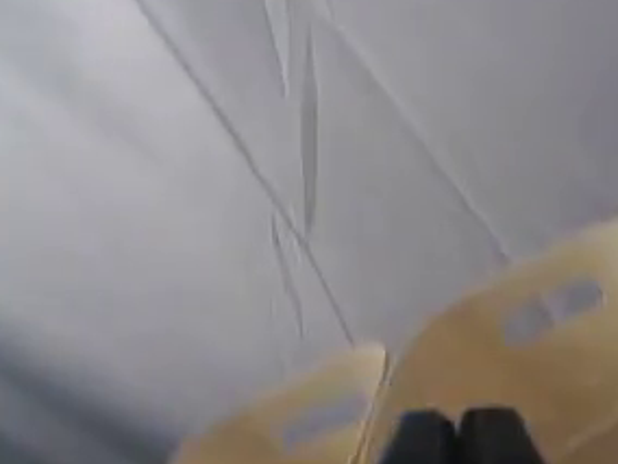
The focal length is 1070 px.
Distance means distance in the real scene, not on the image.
how far the point at 190,425 from the point at 538,282
Estimated: 546 mm.
quick q: the point at 190,425 under 480 mm from the cam?
Nope.
how far away is the point at 88,303 from the camera in this shot
1081 mm.
How much distance separates the camera from the point at 127,3?
883 mm or so.
Which is nearer to us in this shot, the point at 460,92 or the point at 227,251?
I'd say the point at 460,92.
